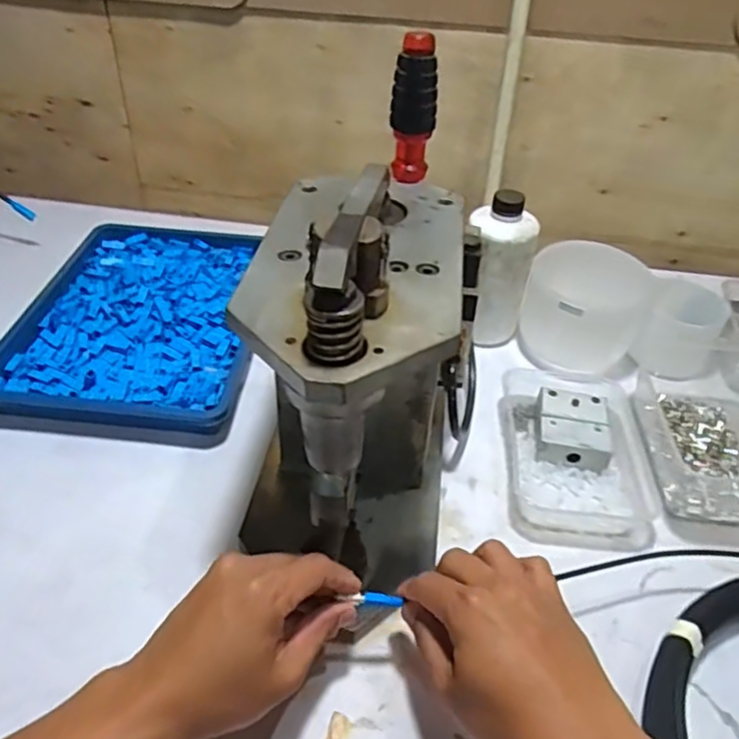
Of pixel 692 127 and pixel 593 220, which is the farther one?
pixel 593 220

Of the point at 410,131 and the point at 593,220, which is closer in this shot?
the point at 410,131

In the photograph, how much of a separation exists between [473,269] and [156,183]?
68.6cm

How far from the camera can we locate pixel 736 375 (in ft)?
2.142

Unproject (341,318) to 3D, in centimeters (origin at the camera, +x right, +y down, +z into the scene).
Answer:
(-1.4, -2.5, 31.4)

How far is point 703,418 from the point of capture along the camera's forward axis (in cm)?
61.1

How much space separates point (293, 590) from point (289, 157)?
28.17 inches

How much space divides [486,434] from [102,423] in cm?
35.7

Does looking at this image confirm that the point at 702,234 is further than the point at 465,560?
Yes

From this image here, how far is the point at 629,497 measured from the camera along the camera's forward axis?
21.43 inches

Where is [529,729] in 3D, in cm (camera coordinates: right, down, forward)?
(7.9, 17.8, 31.1)

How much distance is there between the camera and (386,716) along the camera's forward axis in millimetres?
403

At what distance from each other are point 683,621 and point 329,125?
29.24 inches

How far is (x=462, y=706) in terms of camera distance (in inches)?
13.16

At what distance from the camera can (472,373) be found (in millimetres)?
609

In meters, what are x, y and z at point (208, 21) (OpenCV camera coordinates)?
(-0.209, -0.453, 0.819)

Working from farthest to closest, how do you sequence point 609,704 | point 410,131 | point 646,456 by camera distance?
point 646,456 > point 410,131 > point 609,704

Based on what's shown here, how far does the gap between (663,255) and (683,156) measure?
0.501 ft

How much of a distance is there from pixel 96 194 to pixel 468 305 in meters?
0.762

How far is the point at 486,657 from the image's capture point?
33.0 cm

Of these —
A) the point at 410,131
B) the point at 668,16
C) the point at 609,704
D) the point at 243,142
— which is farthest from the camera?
the point at 243,142

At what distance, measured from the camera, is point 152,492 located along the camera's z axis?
20.97 inches

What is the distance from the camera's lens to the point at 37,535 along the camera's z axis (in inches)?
19.47
